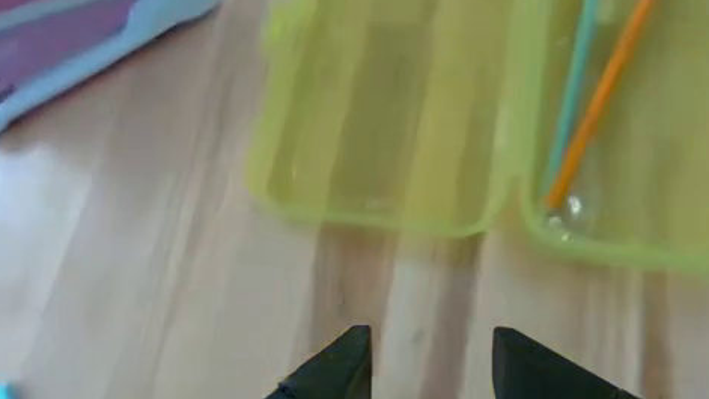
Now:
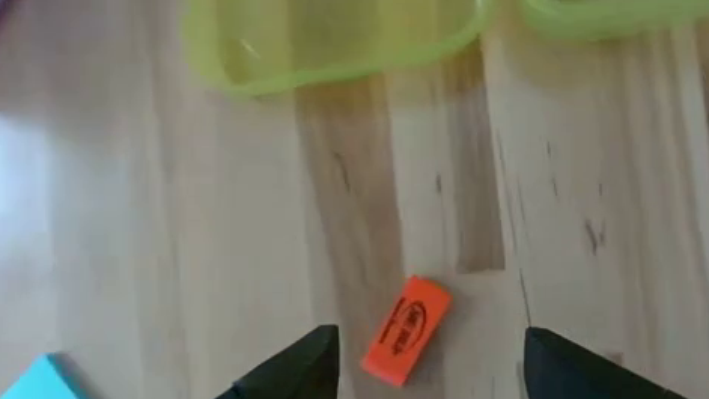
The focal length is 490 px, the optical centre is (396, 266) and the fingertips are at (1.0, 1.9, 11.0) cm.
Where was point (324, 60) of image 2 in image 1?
[354, 207]
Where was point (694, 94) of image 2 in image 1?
[634, 322]
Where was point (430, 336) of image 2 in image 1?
out of view
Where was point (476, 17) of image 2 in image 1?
[485, 218]
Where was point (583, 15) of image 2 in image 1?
[567, 245]
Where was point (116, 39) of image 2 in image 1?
[187, 130]
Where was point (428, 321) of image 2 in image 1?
out of view
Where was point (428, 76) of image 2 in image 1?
[432, 247]
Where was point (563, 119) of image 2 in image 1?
[531, 312]
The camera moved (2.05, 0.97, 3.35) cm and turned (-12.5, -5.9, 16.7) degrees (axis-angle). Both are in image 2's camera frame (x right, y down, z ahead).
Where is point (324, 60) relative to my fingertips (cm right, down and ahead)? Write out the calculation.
Match in image 1: (354, 207)
Lens distortion: small
With the camera's turn undone = (354, 207) rotated by (12.5, 5.9, -16.7) degrees = (371, 104)
Disparity in x = 371 - 324 = 47 px
Pixels from centre = 371 - 396 = -25 px
Depth = (focal length * move right - pixels from centre * move ahead) / disparity = (490 * 2.05 - (-25) * 3.35) / 47 = (1004.5 - (-83.75)) / 47 = 1088.25 / 47 = 23.2 cm
Right of the camera = (x - centre x) * depth / focal length = (324 - 396) * 23.2 / 490 = -3.4 cm
Down from the camera = (y - centre y) * depth / focal length = (60 - 266) * 23.2 / 490 = -9.8 cm
Offset = (right, down, depth) - fingertips = (-3.4, -9.8, 23.2) - (1.0, 1.9, 11.0) = (-4.4, -11.7, 12.2) cm
Would closing now pinch that exact spot? no
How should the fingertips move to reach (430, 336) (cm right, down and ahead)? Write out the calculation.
Match in image 1: out of view, so can't triangulate
Estimated depth ≈ 21.1 cm
Right of the camera = (x - centre x) * depth / focal length = (430 - 396) * 21.1 / 490 = 1.5 cm
Down from the camera = (y - centre y) * depth / focal length = (336 - 266) * 21.1 / 490 = 3.0 cm
Offset = (right, down, depth) - fingertips = (1.5, 3.0, 21.1) - (1.0, 1.9, 11.0) = (0.5, 1.1, 10.1) cm
Would closing now pinch that exact spot? no
